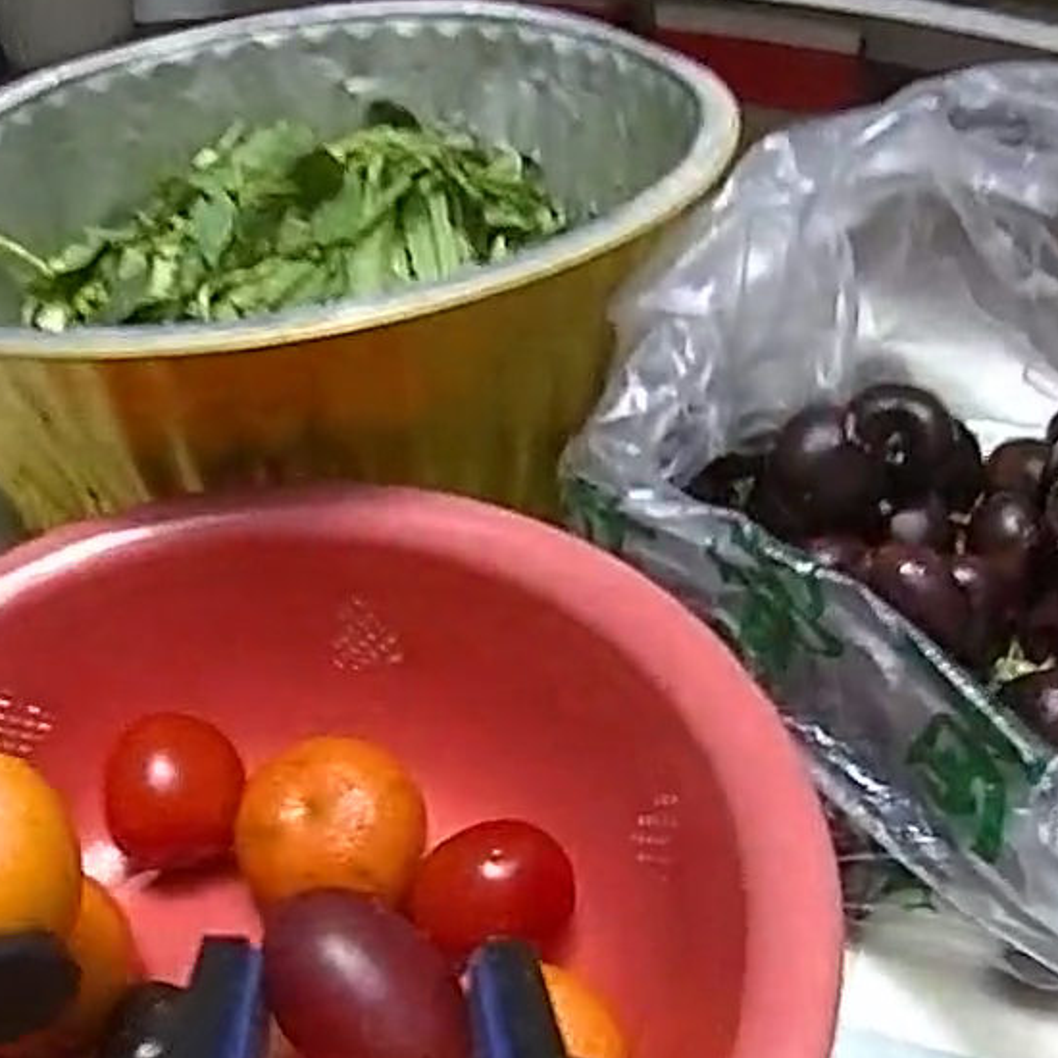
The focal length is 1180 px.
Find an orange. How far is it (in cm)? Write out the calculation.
Pixel: (331, 814)
Edges: (235, 820), (426, 820)
Size in the image = 426 - 235 = 191 px
Real size ≈ 3.7 cm
Depth = focal length * real size / size in the image = 1180 * 3.7 / 191 = 22.9 cm
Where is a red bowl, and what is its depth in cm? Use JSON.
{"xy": [449, 631], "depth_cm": 24.2}
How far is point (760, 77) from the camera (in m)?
1.571
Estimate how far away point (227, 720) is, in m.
0.262
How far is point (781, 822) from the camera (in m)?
0.178
